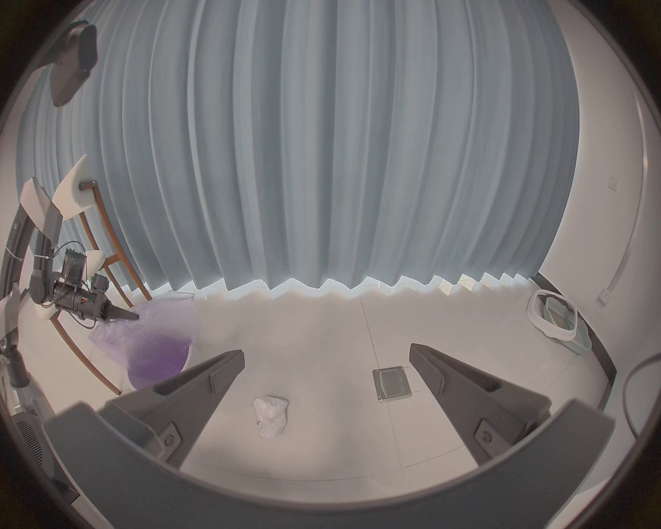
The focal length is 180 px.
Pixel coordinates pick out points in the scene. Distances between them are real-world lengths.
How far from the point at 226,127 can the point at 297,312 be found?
0.79 metres

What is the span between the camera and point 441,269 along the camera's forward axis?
2.681 ft

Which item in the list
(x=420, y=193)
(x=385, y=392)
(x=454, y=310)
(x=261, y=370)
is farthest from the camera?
(x=454, y=310)

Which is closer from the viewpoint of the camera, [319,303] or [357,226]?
[357,226]

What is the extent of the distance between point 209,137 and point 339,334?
2.882 feet

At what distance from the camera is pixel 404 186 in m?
0.61

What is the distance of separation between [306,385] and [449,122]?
3.353ft

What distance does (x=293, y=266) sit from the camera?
857 mm

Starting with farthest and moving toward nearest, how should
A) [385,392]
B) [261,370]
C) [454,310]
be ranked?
1. [454,310]
2. [261,370]
3. [385,392]

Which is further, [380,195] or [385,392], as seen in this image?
[380,195]

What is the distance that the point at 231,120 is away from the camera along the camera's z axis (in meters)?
0.49

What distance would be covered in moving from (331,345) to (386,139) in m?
0.76

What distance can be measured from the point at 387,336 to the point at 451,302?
39.8 cm

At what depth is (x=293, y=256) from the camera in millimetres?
827

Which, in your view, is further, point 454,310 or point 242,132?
point 454,310

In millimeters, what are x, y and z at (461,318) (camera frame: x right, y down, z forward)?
(596, 245, 676)

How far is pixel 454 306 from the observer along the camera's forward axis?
0.74m

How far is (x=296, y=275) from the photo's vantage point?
0.88 meters

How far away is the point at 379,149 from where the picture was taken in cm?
53.8

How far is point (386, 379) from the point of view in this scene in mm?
507

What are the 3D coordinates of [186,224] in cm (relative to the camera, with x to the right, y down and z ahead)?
(-63.9, -18.0, 65.0)

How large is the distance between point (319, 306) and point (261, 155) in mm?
644

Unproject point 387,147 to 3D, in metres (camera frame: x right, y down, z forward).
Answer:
(0.200, -0.407, 0.541)
